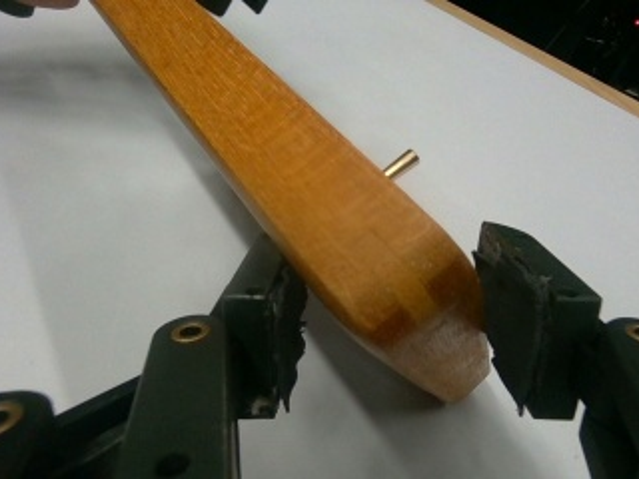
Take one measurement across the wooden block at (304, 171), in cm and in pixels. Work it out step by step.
Actual span: about 2.6 cm
Endpoints: (258, 218), (340, 136)
Span in the image = sqrt((340 - 258)^2 + (218 - 136)^2) = 116 px
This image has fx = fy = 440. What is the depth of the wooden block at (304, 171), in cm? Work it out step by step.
Depth = focal length * actual span / span in the image = 440 * 2.6 / 116 = 9.9 cm
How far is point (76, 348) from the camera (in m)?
0.156
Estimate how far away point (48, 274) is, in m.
0.175
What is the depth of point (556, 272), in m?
0.076
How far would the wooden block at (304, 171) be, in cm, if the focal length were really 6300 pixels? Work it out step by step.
Depth = focal length * actual span / span in the image = 6300 * 2.6 / 116 = 141.2 cm
